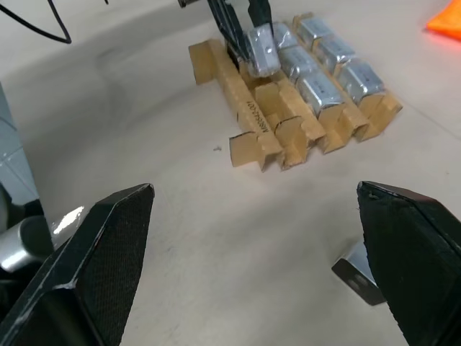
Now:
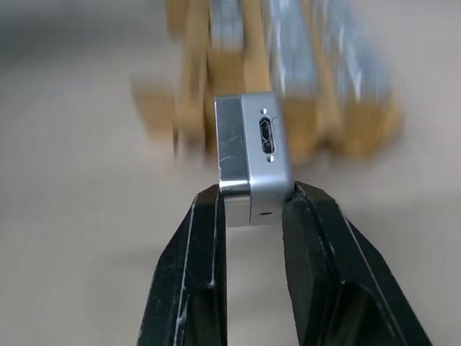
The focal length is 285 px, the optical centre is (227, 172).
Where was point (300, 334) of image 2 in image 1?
on the gripper
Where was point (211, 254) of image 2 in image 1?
on the gripper
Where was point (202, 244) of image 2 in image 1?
on the gripper
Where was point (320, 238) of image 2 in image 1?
on the gripper
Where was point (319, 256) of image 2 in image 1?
on the gripper
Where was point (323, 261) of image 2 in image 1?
on the gripper
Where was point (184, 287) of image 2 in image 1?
on the gripper
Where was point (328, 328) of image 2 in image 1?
on the gripper
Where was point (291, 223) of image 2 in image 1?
on the gripper
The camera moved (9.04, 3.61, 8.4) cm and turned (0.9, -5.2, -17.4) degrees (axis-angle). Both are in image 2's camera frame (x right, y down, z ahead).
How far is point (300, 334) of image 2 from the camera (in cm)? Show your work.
Same point in image 1: it moves with the camera, so can't triangulate
Depth: about 7.2 cm
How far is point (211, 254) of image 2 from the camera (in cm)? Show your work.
Same point in image 1: it moves with the camera, so can't triangulate
Depth: about 6.2 cm
